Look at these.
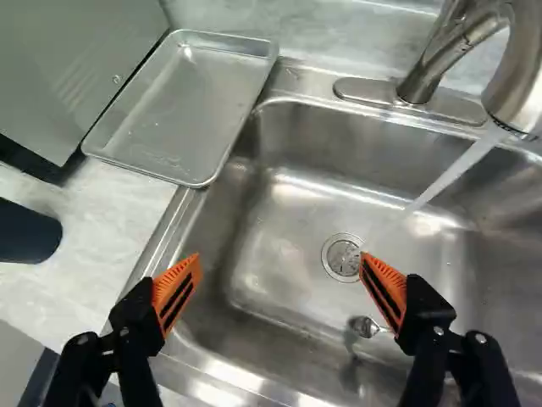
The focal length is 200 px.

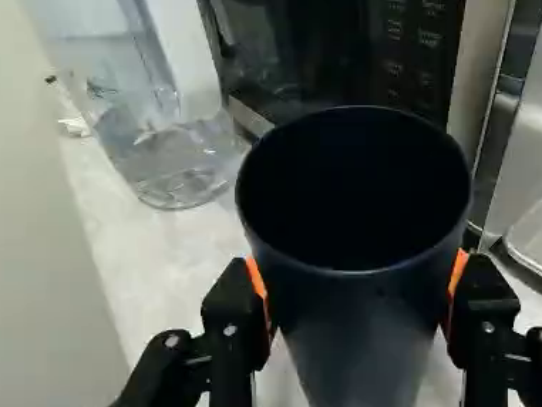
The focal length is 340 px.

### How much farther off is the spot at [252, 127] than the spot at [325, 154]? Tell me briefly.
It's 10.4 in deeper.

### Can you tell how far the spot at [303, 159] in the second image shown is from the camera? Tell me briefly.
Roughly 5.6 in from the viewpoint.

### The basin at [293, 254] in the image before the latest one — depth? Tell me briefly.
Estimated at 18.8 in.

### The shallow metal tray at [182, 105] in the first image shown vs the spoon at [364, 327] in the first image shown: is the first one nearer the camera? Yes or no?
Yes.

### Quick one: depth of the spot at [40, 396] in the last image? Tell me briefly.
That's 37.6 in.

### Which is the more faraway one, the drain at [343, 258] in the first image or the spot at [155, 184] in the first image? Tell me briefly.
The drain at [343, 258] in the first image is the more distant one.

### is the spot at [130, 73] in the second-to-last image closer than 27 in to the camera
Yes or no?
Yes.

